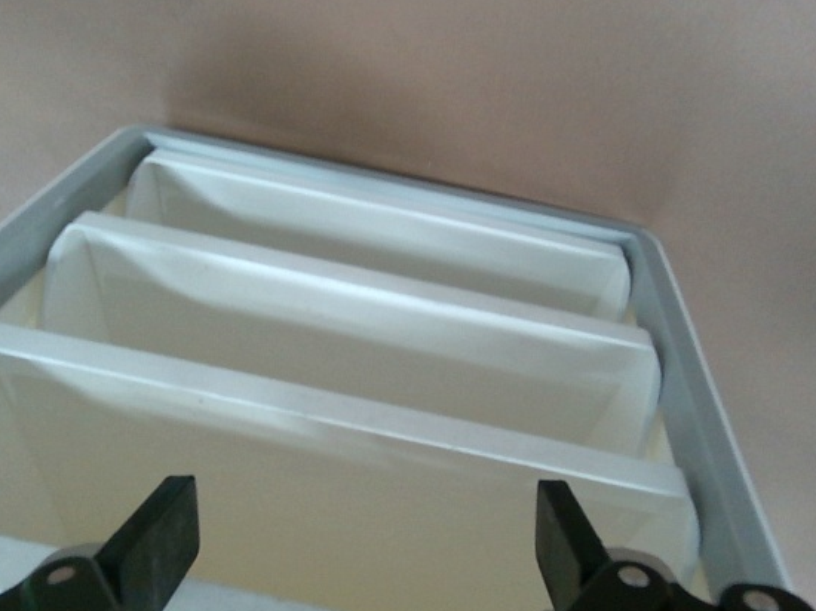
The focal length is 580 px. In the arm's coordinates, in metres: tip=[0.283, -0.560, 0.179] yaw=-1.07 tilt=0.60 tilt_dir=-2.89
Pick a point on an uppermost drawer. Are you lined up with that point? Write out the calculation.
Uppermost drawer: pixel (281, 607)
Spot straight below the gripper: (387, 422)
Error right in the image ≈ -0.020 m
Error up in the image ≈ -0.012 m
Image right, in the arm's axes = (cos(yaw), sin(yaw)) = (cos(-1.07), sin(-1.07)) = (0.480, -0.877)
Image up, in the arm's axes = (-sin(yaw), cos(yaw)) = (0.877, 0.480)
Move = error right × image right + error up × image up = -0.020 × (0.480, -0.877) + (-0.012) × (0.877, 0.480) = (-0.020, 0.012) m
Goal = tip + move = (0.283, -0.560) + (-0.020, 0.012) = (0.263, -0.548) m
Distance to move = √((-0.020)² + 0.012²) = 0.023 m
Lined up (within 0.02 m)? 0.023 ≥ 0.02, so no
